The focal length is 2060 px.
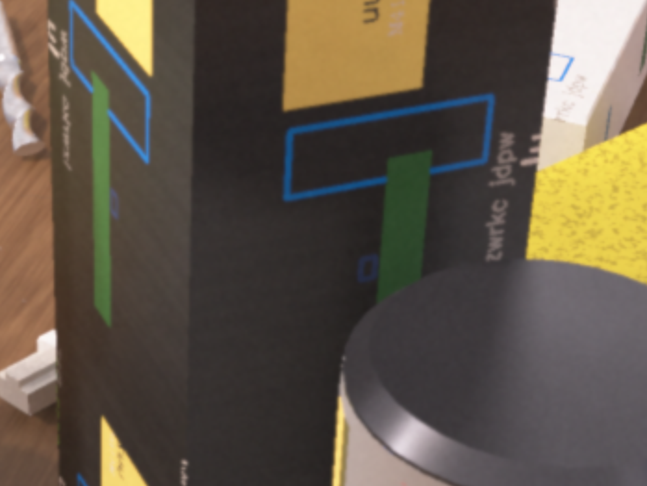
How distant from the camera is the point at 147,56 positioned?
1.130ft

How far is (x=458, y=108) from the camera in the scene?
35.3cm

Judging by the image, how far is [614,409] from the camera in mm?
313

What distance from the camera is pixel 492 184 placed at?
365mm

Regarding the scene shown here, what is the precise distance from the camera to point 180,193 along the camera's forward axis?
34.2cm
